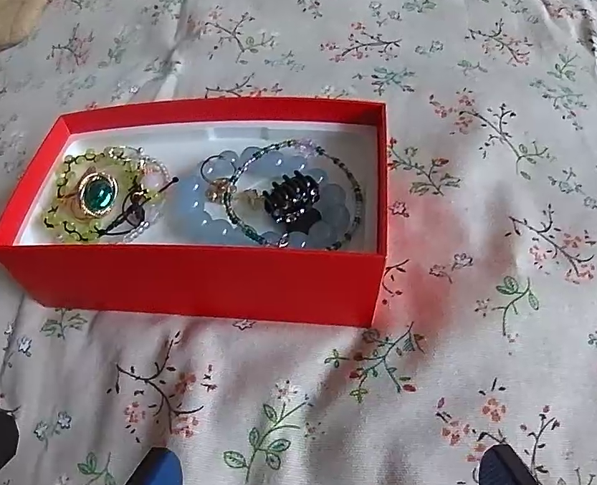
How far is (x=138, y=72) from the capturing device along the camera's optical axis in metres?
0.326

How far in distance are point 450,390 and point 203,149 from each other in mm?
163

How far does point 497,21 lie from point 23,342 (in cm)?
41.2

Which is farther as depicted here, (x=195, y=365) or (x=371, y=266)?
(x=195, y=365)

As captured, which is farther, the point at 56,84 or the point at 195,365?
the point at 56,84

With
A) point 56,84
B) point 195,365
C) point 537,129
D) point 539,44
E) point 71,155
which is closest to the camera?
point 195,365

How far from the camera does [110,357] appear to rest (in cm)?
19.4

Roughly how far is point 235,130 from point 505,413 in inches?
7.21

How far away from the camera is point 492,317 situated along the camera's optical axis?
0.183 metres

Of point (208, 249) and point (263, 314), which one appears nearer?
point (208, 249)

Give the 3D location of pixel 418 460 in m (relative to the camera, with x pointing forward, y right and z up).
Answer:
(0.155, 0.048, -0.085)

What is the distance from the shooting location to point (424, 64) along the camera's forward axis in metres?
0.301

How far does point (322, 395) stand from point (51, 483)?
5.33 inches

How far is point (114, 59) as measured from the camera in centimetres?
35.2

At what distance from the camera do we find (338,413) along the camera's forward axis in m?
0.171

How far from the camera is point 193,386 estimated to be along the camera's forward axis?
0.596 feet

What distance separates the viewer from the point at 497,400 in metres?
0.162

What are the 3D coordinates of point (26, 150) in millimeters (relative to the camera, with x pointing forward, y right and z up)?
(287, -205, 80)

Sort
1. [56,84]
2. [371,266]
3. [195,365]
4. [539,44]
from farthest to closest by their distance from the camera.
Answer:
[56,84], [539,44], [195,365], [371,266]

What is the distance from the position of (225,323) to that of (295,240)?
5.3cm

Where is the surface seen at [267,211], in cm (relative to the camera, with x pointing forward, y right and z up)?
(18.4, -1.3, 1.3)

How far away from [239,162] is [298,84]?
0.383ft

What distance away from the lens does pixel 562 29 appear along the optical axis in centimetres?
31.0
